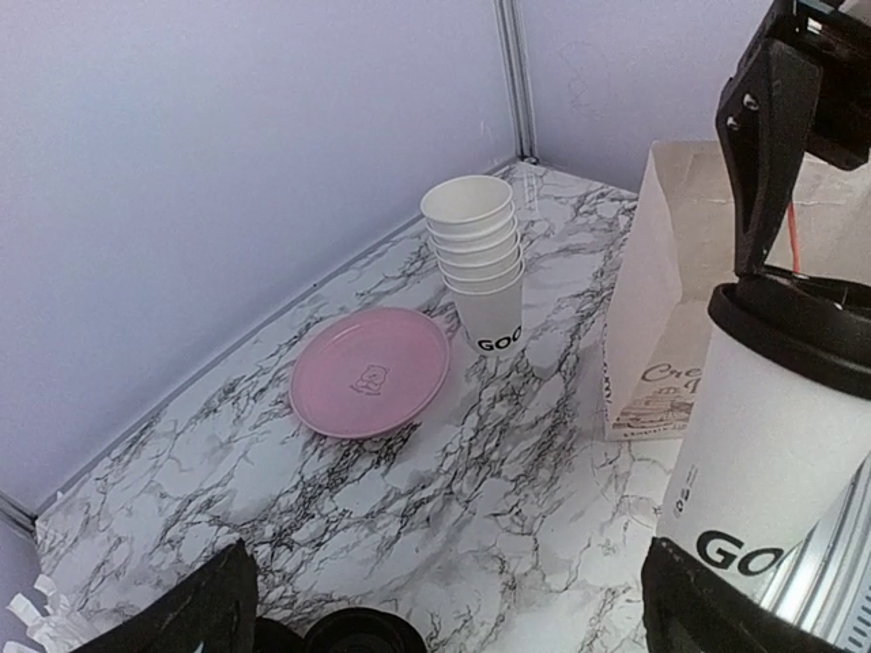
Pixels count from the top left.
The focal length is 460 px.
**Question:** the pink plate near 373,370, width
No need to be exact. Reply in plain English.
**Answer:** Close to 19 centimeters.

**Question:** What is the distance between the camera and the pink plate near 373,370? No need to be exact. Reply in plain English.
**Answer:** 55 centimeters or so.

**Question:** Estimate depth: the cup near 491,316. No need to be exact. Reply in plain English.
**Answer:** I'd say 48 centimeters.

